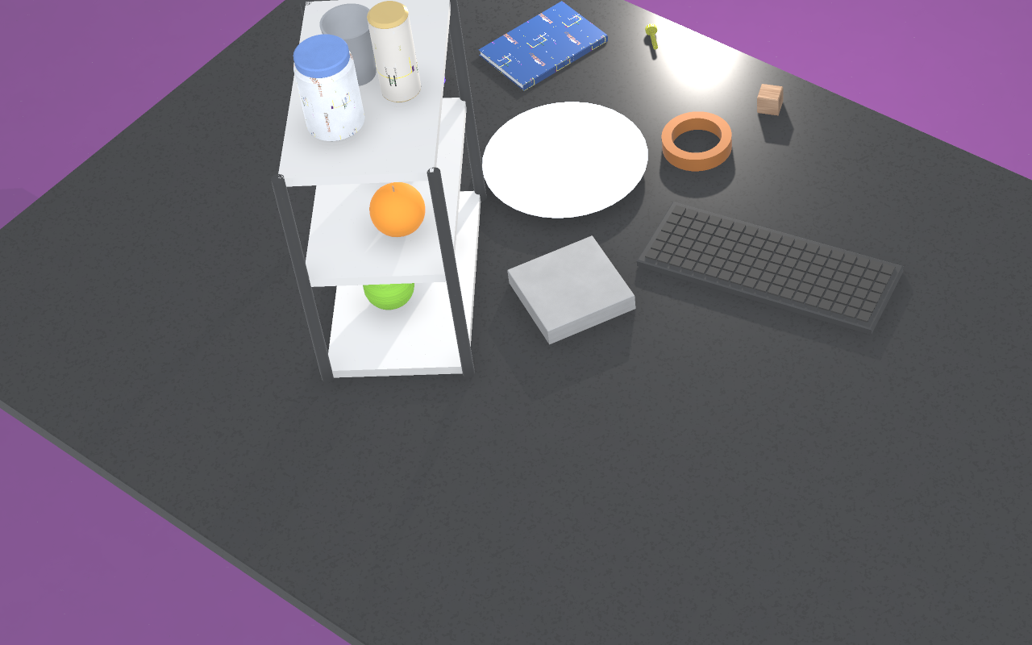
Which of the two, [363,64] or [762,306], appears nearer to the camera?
[363,64]

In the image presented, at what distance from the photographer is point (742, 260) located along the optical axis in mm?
3056

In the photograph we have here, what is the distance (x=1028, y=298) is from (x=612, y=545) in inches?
27.82

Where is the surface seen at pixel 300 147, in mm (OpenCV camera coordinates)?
(-278, -226, 2747)

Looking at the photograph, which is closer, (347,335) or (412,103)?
(412,103)

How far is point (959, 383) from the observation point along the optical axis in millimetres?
2890

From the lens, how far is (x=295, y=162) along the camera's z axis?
2729mm

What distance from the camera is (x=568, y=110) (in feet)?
10.831

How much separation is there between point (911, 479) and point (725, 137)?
677 mm

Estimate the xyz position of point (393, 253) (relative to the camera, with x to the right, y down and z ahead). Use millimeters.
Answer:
(-166, -93, 2869)

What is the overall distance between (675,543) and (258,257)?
819 millimetres

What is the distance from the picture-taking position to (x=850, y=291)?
117.96 inches

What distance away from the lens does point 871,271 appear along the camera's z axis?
3.018m

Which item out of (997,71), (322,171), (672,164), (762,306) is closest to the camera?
(322,171)

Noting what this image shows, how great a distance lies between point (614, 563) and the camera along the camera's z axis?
2.747 metres

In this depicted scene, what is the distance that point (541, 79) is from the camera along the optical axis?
3.375m

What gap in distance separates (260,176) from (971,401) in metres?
1.146
